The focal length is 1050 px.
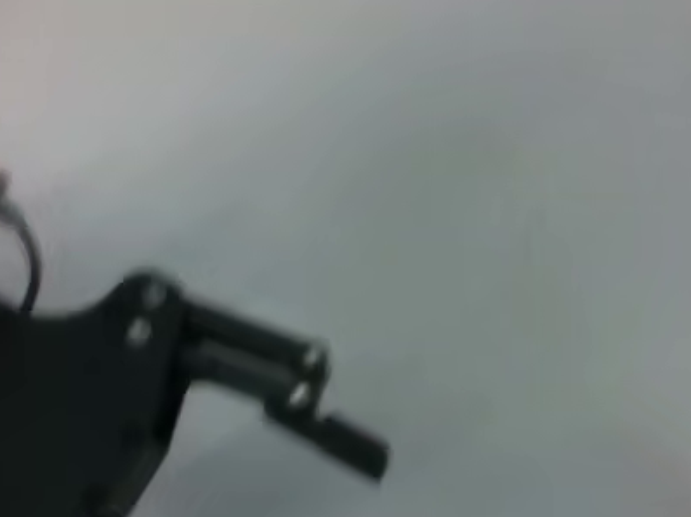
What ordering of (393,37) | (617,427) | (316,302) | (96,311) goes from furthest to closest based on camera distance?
(393,37) → (316,302) → (617,427) → (96,311)

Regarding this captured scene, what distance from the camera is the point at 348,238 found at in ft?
1.312

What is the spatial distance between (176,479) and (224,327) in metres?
0.127

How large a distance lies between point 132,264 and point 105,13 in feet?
0.426

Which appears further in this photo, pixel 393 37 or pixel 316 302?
pixel 393 37

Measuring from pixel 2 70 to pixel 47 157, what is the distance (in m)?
0.055

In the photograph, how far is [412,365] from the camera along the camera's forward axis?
369 millimetres

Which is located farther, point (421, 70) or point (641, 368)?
point (421, 70)

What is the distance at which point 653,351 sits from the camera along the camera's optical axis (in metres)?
0.352

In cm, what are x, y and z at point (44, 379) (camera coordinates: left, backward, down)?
(7.1, -25.5, 2.9)

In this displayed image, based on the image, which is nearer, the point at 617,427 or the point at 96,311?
the point at 96,311

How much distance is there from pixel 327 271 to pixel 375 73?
91mm

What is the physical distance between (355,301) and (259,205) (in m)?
0.059

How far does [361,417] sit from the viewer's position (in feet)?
1.196

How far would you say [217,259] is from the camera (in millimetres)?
408

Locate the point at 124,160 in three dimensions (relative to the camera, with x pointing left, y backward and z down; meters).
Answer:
(0.090, -0.440, -0.040)

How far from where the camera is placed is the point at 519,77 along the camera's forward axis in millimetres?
416

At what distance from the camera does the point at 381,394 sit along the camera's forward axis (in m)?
0.367

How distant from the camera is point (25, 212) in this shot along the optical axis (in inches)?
17.26

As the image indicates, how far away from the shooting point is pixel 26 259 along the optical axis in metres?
0.427

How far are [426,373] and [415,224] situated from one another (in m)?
0.061

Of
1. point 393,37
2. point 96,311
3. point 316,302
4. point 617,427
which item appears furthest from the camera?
point 393,37

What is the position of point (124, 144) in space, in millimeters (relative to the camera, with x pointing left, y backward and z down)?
(91, -444, -46)
